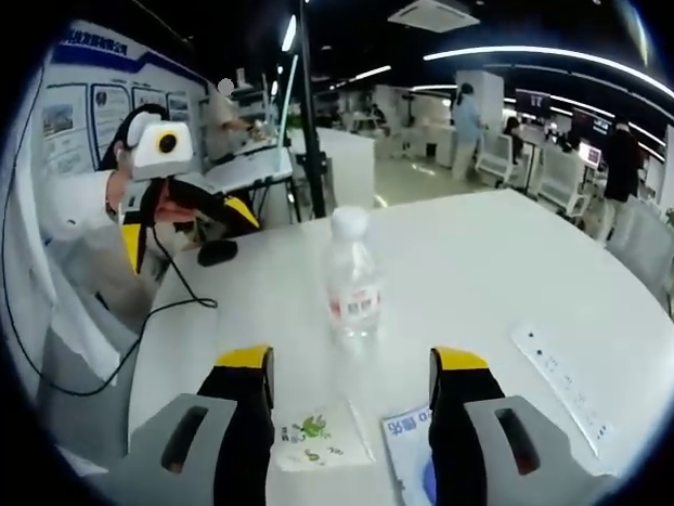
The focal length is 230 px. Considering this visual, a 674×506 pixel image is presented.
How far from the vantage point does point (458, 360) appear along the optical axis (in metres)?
0.08

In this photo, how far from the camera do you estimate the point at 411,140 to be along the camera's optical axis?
4.12 meters

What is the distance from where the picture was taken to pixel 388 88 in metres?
4.07

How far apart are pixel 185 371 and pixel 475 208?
762 mm

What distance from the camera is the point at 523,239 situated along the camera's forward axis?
424 mm

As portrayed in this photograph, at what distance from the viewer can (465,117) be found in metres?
2.48

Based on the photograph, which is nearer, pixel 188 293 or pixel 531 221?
pixel 188 293

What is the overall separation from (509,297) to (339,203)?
5.956 ft

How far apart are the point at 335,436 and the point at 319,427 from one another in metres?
0.02

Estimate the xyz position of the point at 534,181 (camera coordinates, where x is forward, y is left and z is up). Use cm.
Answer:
(196.2, -246.8, 88.0)

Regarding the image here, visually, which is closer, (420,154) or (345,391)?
(345,391)

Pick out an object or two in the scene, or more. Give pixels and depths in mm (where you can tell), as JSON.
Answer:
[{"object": "white power strip", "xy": [561, 377]}, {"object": "cup", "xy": [312, 439], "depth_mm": 138}, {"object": "trailing cable", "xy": [172, 305]}, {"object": "bottle", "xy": [352, 280], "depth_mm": 206}]

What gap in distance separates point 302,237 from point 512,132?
2.85 meters

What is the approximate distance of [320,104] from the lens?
14.029 ft

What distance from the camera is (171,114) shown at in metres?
2.27

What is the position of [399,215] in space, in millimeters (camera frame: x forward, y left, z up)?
(563, -158, 96)

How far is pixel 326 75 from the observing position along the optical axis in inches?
153.35
